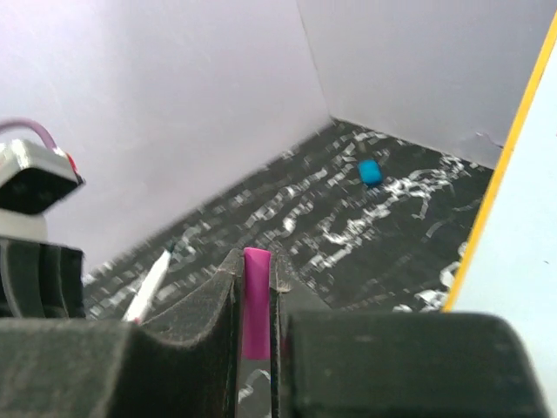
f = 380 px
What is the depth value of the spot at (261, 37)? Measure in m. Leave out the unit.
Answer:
0.632
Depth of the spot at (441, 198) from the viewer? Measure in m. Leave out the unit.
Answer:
0.465
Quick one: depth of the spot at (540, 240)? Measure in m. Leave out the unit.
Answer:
0.239
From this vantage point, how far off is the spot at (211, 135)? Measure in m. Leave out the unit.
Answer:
0.651
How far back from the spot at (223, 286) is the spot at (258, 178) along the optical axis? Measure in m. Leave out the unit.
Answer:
0.545
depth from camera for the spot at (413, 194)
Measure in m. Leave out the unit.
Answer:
0.485
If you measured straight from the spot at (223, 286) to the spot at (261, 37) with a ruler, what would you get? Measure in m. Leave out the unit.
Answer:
0.613
